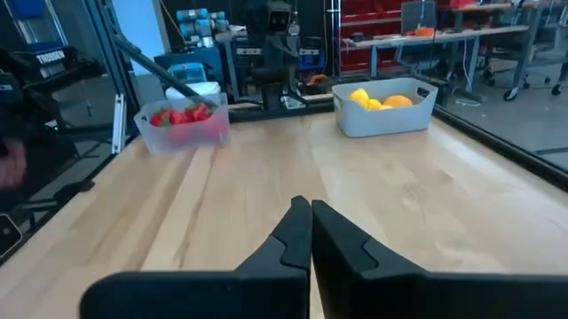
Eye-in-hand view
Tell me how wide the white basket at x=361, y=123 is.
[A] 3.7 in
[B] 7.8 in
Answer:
B
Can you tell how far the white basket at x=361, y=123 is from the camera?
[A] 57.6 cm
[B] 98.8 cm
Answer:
A
